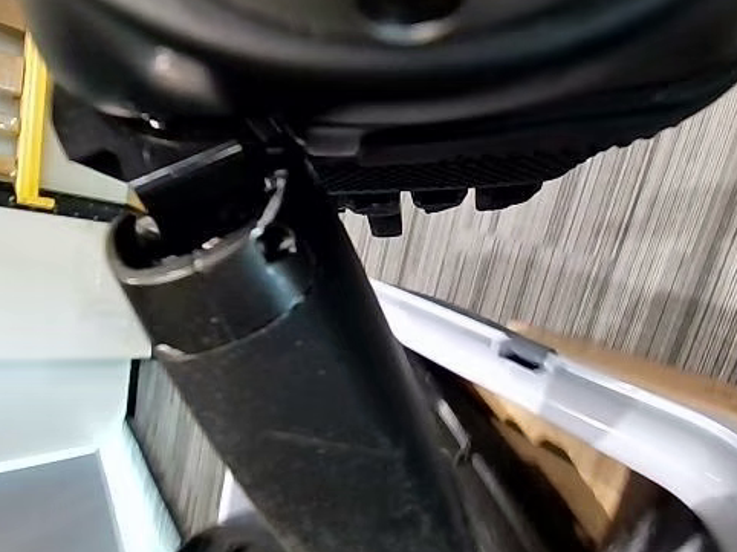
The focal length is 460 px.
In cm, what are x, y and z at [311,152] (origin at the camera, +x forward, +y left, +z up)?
(6.5, 0.8, 1.7)

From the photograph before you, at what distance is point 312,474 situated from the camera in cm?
7.3

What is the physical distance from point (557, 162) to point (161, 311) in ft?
0.197

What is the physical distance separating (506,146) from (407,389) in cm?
4.1

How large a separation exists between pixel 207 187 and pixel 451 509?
2.74 inches

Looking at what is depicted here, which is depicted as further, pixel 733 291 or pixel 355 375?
pixel 733 291

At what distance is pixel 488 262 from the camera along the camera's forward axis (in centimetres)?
80.6

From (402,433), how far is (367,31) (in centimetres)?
5.7

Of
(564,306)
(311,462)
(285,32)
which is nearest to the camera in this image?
(285,32)

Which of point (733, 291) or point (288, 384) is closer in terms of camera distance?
point (288, 384)

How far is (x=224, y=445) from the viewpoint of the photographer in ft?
0.231

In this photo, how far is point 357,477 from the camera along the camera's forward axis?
73 mm

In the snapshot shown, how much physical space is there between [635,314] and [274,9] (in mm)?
662

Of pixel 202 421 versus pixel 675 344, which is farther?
pixel 675 344

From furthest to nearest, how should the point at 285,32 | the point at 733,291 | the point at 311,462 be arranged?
1. the point at 733,291
2. the point at 311,462
3. the point at 285,32

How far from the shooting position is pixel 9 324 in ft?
5.589

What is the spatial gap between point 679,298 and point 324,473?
0.623 meters

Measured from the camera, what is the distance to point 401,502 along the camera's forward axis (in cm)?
7.6

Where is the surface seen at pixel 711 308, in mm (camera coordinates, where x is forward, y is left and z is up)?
(529, -402, -38)

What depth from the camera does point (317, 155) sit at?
6.6 centimetres

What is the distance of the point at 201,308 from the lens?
0.203 feet

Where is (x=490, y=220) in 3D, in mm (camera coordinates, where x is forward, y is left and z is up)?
(813, -213, 95)

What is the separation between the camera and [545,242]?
720mm
